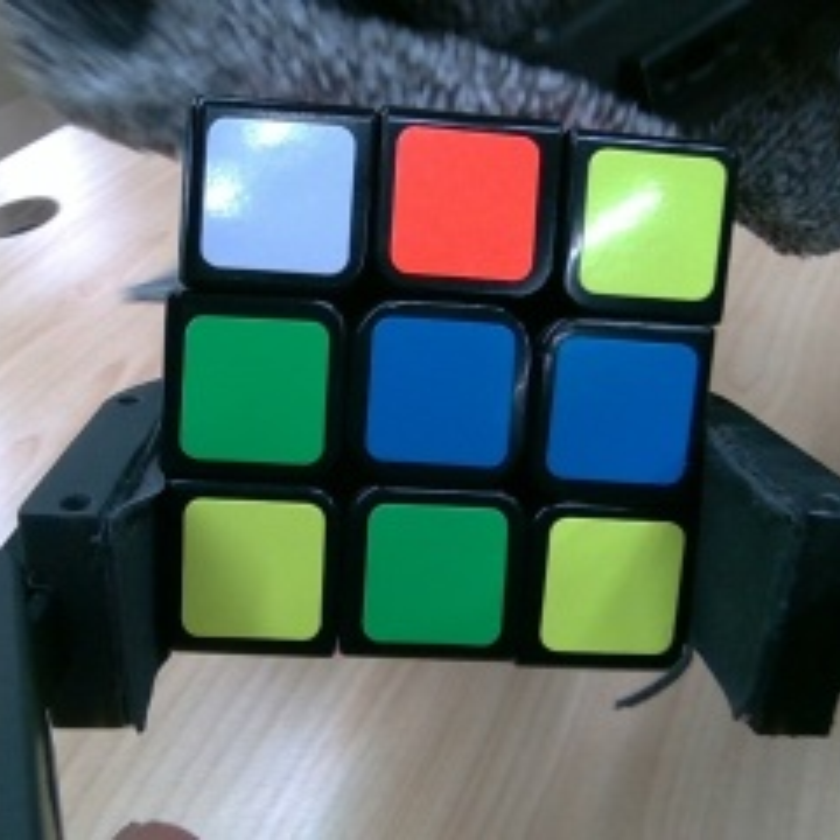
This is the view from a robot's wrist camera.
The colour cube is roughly 6.0 centimetres across.
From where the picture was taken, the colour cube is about 8.4 centimetres away.
